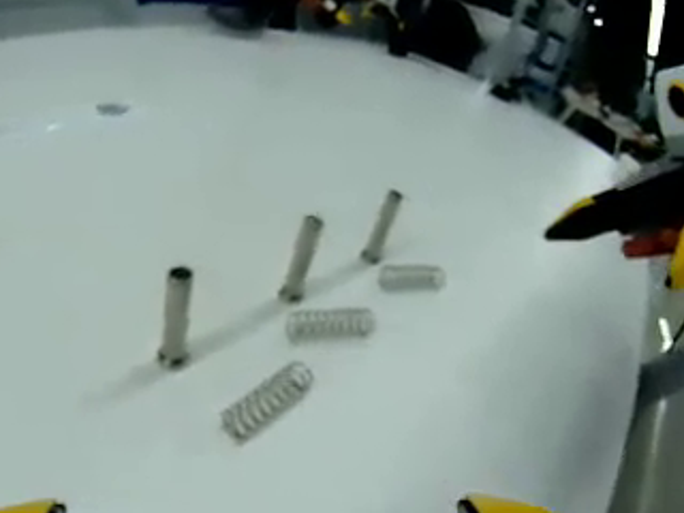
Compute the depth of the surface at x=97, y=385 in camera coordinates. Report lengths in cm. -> around 18.8 centimetres
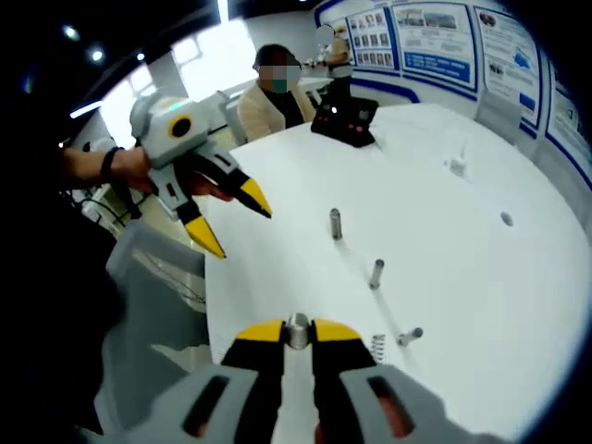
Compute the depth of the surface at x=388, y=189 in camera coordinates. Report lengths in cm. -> around 34.8 centimetres
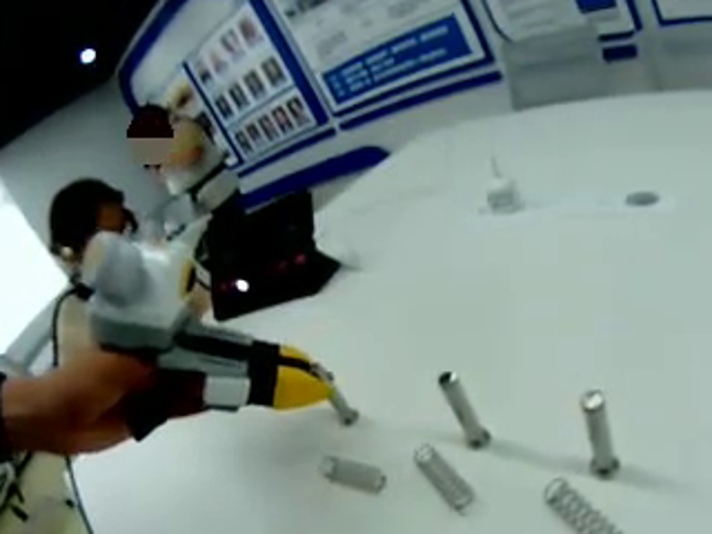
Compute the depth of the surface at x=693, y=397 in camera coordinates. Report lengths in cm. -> around 21.6 centimetres
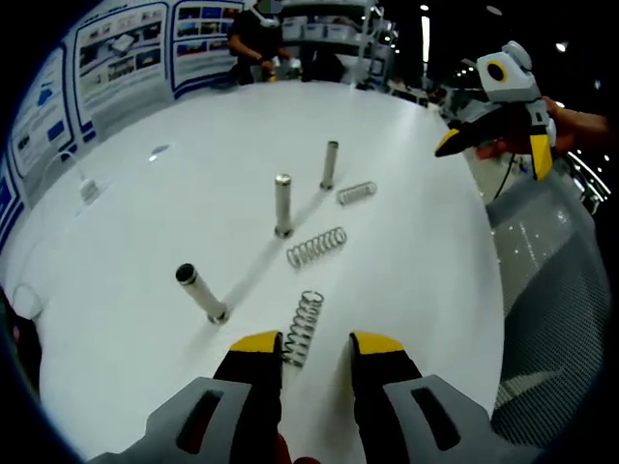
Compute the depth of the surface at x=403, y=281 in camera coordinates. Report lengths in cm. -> around 15.9 centimetres
